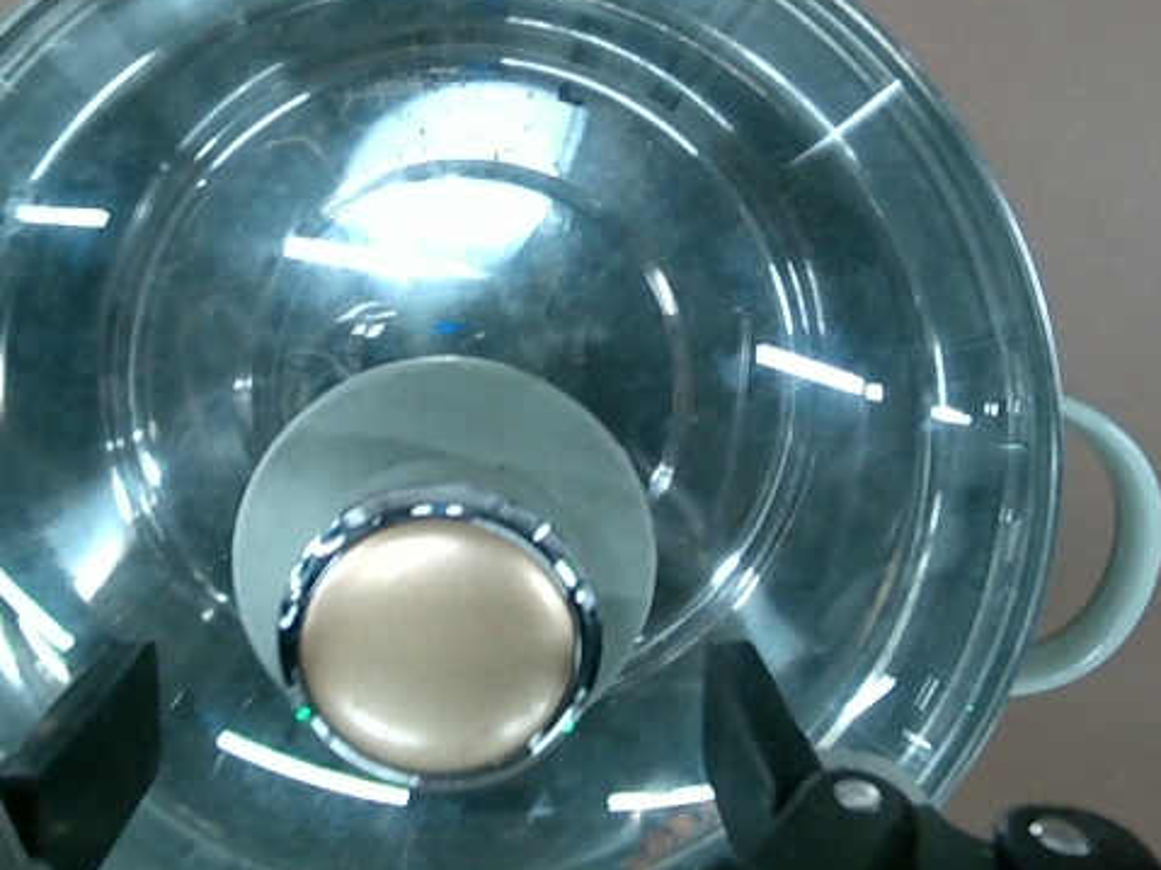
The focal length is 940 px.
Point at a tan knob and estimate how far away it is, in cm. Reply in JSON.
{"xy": [439, 633], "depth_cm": 13.0}
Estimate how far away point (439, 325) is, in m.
0.28
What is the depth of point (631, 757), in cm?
23.2
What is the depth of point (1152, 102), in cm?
30.4
